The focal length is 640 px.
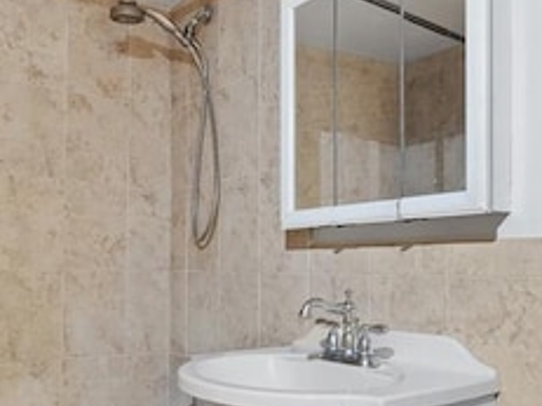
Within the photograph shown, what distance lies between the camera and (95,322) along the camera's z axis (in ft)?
7.31

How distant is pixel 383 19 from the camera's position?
1550 millimetres

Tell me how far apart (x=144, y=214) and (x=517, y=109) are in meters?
1.45

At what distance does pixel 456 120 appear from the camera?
133cm

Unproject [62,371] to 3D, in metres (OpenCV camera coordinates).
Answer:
(-0.70, 0.58, 2.14)

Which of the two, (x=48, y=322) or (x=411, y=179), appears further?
(x=48, y=322)

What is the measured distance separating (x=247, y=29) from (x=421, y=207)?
1.00 metres

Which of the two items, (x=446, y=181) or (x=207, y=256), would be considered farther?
(x=207, y=256)

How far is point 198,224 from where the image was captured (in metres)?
2.27

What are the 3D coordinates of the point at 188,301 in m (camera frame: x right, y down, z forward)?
(-0.29, 0.36, 2.30)

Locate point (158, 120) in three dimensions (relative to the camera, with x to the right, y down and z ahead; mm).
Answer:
(-415, -294, 2443)

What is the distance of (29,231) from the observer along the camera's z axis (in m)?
2.13

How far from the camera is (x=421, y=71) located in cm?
145

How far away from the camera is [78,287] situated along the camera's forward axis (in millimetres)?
2208

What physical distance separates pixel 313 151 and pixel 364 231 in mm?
259

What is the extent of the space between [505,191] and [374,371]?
0.47m

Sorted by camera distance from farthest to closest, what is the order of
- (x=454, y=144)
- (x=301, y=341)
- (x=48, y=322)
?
1. (x=48, y=322)
2. (x=301, y=341)
3. (x=454, y=144)

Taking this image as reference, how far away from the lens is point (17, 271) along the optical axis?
209 cm

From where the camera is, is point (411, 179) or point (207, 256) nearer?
point (411, 179)

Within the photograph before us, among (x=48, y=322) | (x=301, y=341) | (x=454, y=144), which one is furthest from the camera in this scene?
(x=48, y=322)

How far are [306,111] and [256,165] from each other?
0.34 metres

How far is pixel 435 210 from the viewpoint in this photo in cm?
134

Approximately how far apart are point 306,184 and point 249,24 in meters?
0.65
